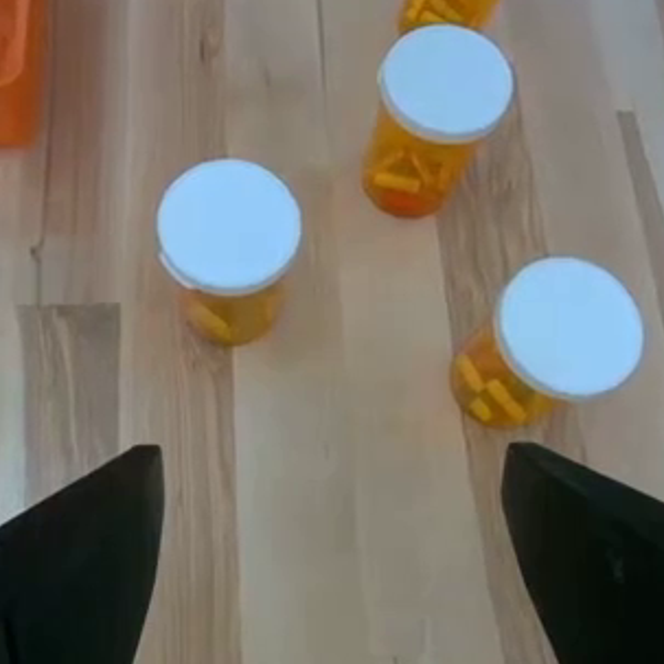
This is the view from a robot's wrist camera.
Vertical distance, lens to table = 26.5 centimeters
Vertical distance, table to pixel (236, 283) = 6.6 centimeters
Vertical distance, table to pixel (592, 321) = 6.6 centimeters
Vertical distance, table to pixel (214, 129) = 0.0 centimeters
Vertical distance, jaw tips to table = 15.5 centimeters
